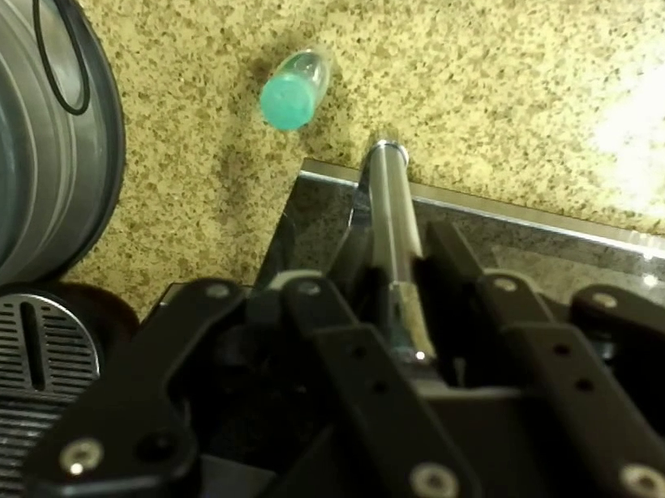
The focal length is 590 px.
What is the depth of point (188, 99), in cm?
37.3
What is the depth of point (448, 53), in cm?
34.4
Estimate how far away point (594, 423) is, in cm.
8.1
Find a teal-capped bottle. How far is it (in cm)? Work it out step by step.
Pixel: (299, 82)
Edge pixels: (273, 73), (321, 100)
Size in pixels = sqrt((321 - 273)**2 + (100 - 73)**2) = 55 px
Physical size ~ 2.3 cm
Distance from the camera = focal length * physical size / size in pixels = 590 * 2.3 / 55 = 24.7 cm
